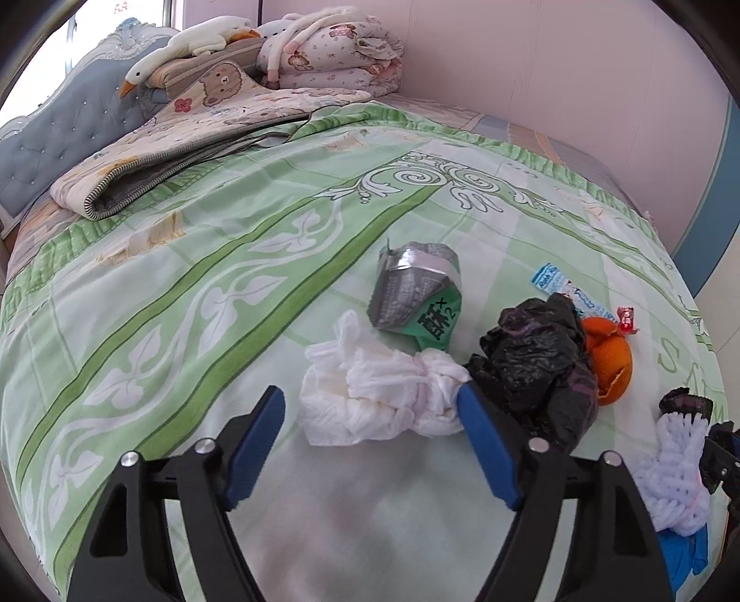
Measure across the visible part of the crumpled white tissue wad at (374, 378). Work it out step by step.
Physical size ≈ 7.1 cm
Endpoints: (303, 378), (470, 378)
Apparent size = 470 - 303 = 167 px
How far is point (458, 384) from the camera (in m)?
0.113
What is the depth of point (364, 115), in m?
0.594
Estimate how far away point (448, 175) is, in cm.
34.7
